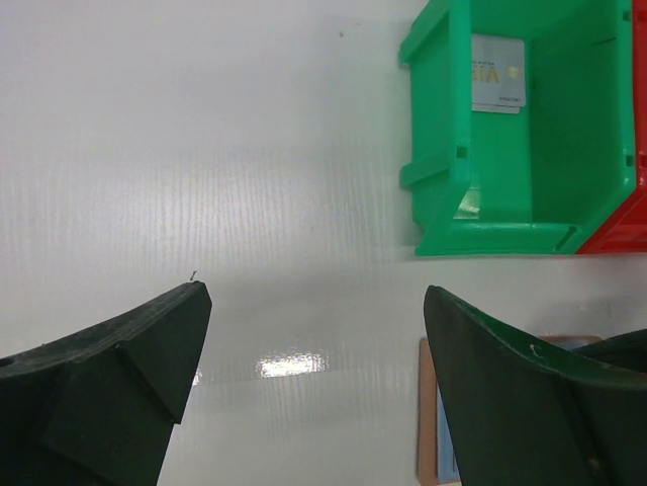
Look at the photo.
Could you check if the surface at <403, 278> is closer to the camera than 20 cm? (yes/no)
no

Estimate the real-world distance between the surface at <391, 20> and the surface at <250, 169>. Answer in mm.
153 mm

